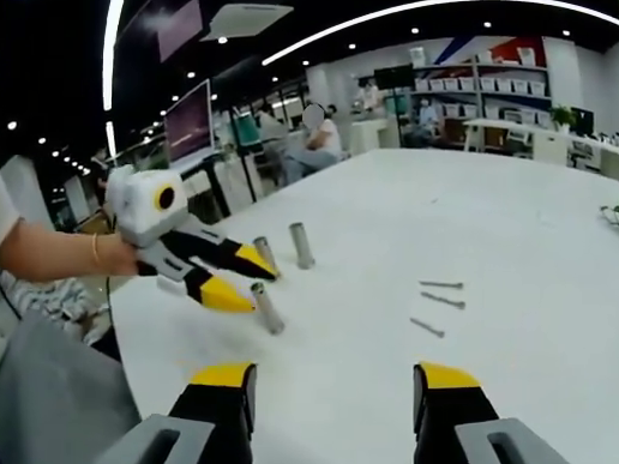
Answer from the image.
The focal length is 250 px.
For this photo, is the surface at column 407, row 90 or the surface at column 350, row 92 closer to the camera? Use a full sentence.
Looking at the surface at column 407, row 90 and the surface at column 350, row 92, what sits nearer the lens is the surface at column 407, row 90.
I want to know how far the surface at column 407, row 90 is from the surface at column 282, row 302. Answer in mm. No need to be exact. Use a full sentence.
Measured point to point, the surface at column 407, row 90 and the surface at column 282, row 302 are 5427 mm apart.
What's nearer the camera in this picture, the surface at column 514, row 160 or the surface at column 282, row 302? Use a full sentence.
From the camera's viewpoint, the closer of the surface at column 514, row 160 and the surface at column 282, row 302 is the surface at column 282, row 302.
Answer this for the image: the surface at column 508, row 152 closer to the camera than the surface at column 332, row 235? Yes or no?
No.
Can you tell if the surface at column 168, row 176 is more than 100 mm away from the camera? Yes or no?
Yes.
